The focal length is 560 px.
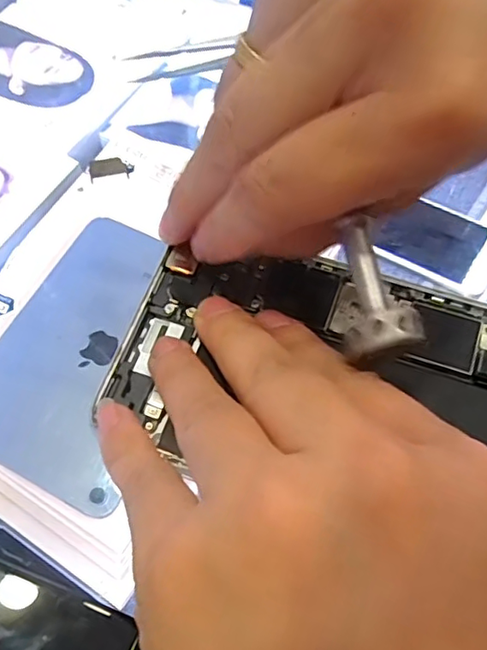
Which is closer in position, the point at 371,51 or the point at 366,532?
the point at 366,532

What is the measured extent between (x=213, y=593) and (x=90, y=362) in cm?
30.9

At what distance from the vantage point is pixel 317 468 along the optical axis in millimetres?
92

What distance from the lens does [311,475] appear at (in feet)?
0.299

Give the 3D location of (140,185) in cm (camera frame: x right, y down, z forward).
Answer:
(-8.3, -10.7, 45.9)

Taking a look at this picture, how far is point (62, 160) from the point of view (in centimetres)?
50.1

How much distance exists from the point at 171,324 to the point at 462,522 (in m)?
0.104

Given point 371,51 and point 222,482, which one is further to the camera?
point 371,51

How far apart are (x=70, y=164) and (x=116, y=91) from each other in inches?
3.47

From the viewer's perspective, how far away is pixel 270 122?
133 millimetres

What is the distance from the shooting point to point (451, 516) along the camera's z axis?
8.9cm

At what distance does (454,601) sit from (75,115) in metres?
0.532

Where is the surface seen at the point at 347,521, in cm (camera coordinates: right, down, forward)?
(1.6, 3.0, 8.5)

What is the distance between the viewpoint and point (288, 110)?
13.1cm

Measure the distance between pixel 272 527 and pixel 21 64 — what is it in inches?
23.56

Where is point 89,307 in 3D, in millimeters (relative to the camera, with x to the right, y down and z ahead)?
(-109, -10, 394)

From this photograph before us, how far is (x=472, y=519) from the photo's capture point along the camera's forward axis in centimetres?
9.0

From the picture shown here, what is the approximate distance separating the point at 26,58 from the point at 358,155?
549 mm

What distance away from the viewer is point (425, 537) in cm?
8.5

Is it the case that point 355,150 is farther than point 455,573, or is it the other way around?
point 355,150

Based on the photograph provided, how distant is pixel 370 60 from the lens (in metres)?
0.118
